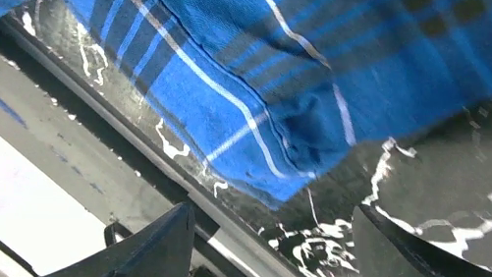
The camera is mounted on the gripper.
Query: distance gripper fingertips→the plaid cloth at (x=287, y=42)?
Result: 63 millimetres
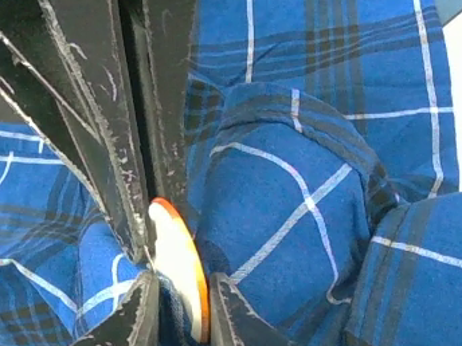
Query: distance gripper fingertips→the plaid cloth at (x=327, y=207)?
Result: 64 millimetres
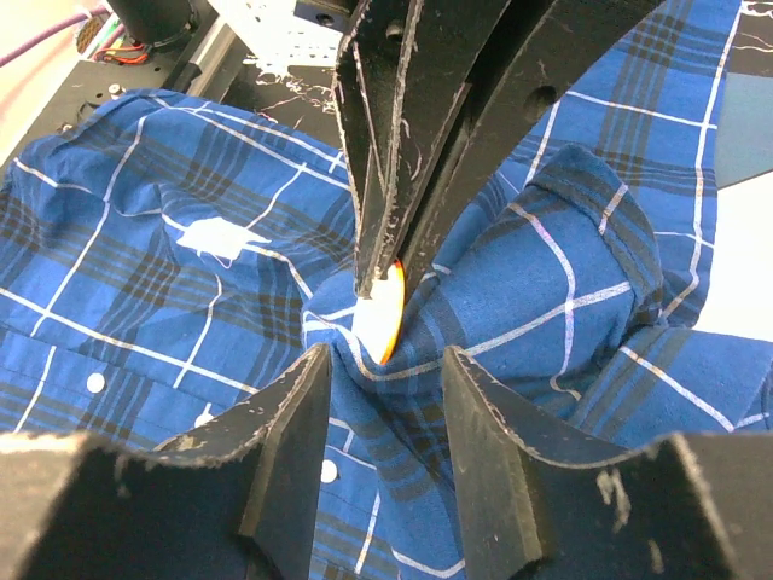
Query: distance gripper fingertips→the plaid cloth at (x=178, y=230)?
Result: 234 millimetres
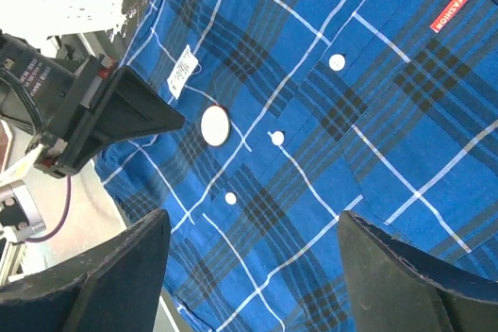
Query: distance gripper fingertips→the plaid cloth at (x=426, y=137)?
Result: 168 millimetres
